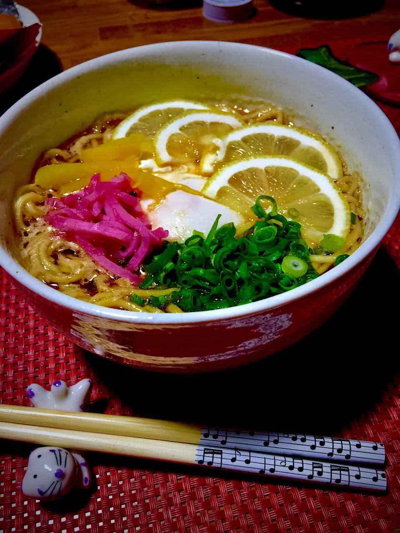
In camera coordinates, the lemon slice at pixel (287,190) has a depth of 26.3 centimeters.
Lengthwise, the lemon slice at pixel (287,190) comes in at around 6.0 centimeters.
